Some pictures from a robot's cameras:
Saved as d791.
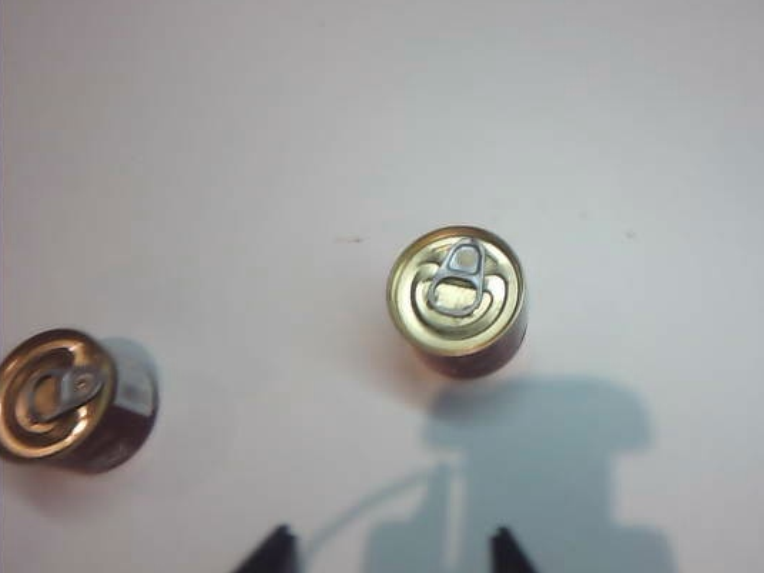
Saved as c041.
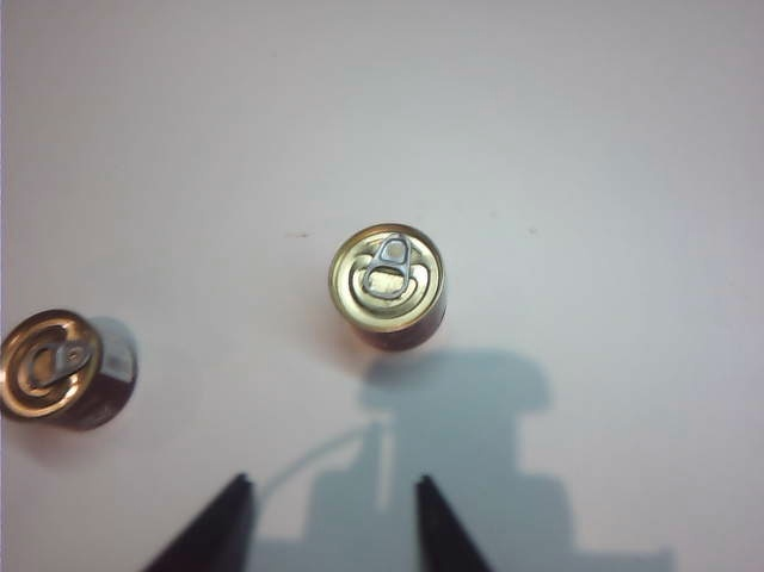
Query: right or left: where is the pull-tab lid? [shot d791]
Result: Left
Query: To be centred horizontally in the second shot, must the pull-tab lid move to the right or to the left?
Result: Right
